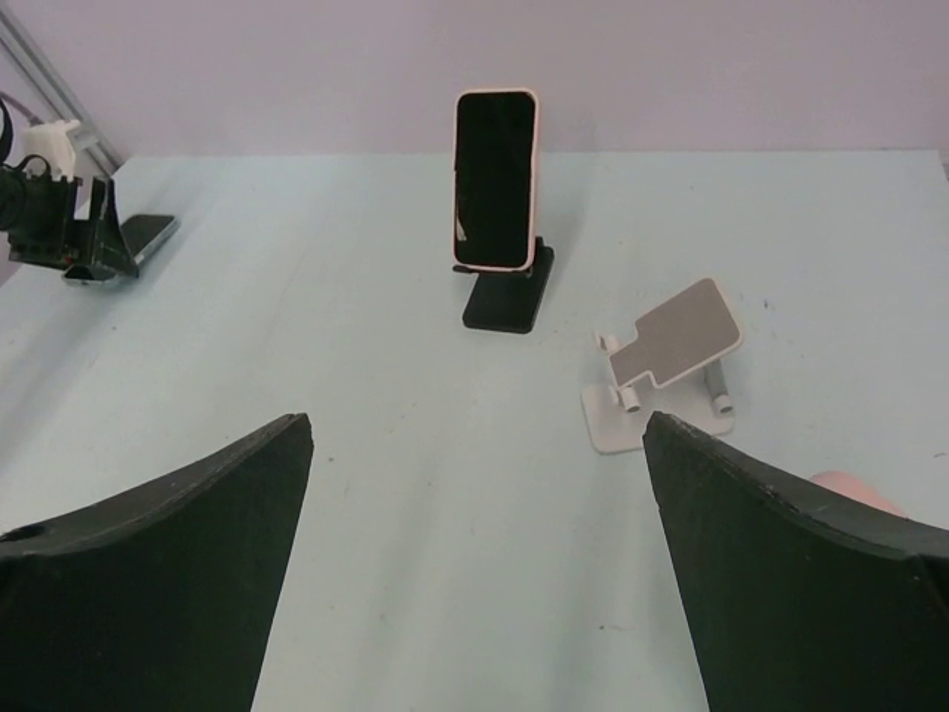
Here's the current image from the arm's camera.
Question: If the goal is to get the white phone stand near column 668, row 371 nearer the photo's vertical midline, should I tap its left or right side?
Answer: Right

Question: When the white phone stand near column 668, row 371 is dragged toward the photo's centre, which side of it leads, right or left?
Answer: Left

